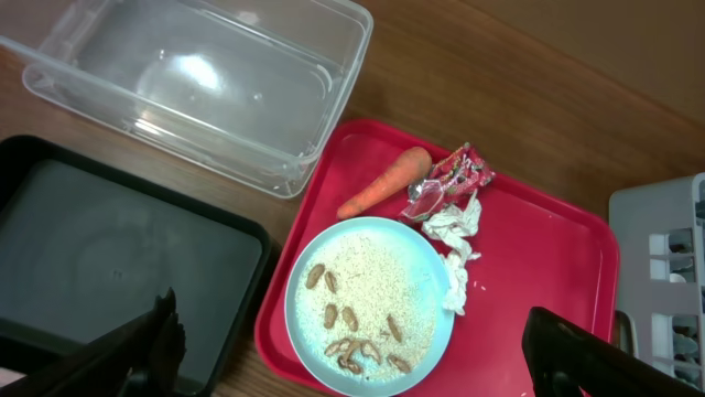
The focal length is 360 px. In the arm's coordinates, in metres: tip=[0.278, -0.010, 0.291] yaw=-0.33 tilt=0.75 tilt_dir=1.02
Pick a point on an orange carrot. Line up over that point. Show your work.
Orange carrot: pixel (410, 167)
Where the gripper would land: (295, 305)
Offset right in the image ≈ 0.123 m
Offset up in the image ≈ 0.153 m
Image right, in the arm's axes = (cos(yaw), sin(yaw)) = (cos(-0.33), sin(-0.33)) = (0.946, -0.324)
Image up, in the arm's axes = (-sin(yaw), cos(yaw)) = (0.324, 0.946)
Move = offset right * image right + offset up * image up = 0.123 * (0.946, -0.324) + 0.153 * (0.324, 0.946) = (0.166, 0.105) m
New position = tip + move = (0.278, -0.010) + (0.166, 0.105) = (0.444, 0.095) m
Length of the move = sqrt(0.166^2 + 0.105^2) = 0.196 m
Lined up before moving (within 0.02 m)? 0.196 >= 0.02, so no
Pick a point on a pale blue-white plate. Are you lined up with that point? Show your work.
Pale blue-white plate: pixel (408, 238)
Where the gripper would land: (295, 305)
Offset right in the image ≈ 0.123 m
Offset up in the image ≈ 0.073 m
Image right, in the arm's axes = (cos(yaw), sin(yaw)) = (cos(-0.33), sin(-0.33)) = (0.946, -0.324)
Image up, in the arm's axes = (-sin(yaw), cos(yaw)) = (0.324, 0.946)
Move = offset right * image right + offset up * image up = 0.123 * (0.946, -0.324) + 0.073 * (0.324, 0.946) = (0.140, 0.029) m
New position = tip + move = (0.278, -0.010) + (0.140, 0.029) = (0.418, 0.019) m
Length of the move = sqrt(0.140^2 + 0.029^2) = 0.143 m
Lined up (within 0.02 m)? 0.143 >= 0.02, so no
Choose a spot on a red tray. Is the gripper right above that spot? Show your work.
Red tray: pixel (546, 266)
Where the gripper would land: (295, 305)
Offset right in the image ≈ 0.316 m
Offset up in the image ≈ 0.047 m
Image right, in the arm's axes = (cos(yaw), sin(yaw)) = (cos(-0.33), sin(-0.33)) = (0.946, -0.324)
Image up, in the arm's axes = (-sin(yaw), cos(yaw)) = (0.324, 0.946)
Move = offset right * image right + offset up * image up = 0.316 * (0.946, -0.324) + 0.047 * (0.324, 0.946) = (0.314, -0.058) m
New position = tip + move = (0.278, -0.010) + (0.314, -0.058) = (0.592, -0.068) m
Length of the move = sqrt(0.314^2 + (-0.058)^2) = 0.319 m
Lined up (within 0.02 m)? 0.319 >= 0.02, so no
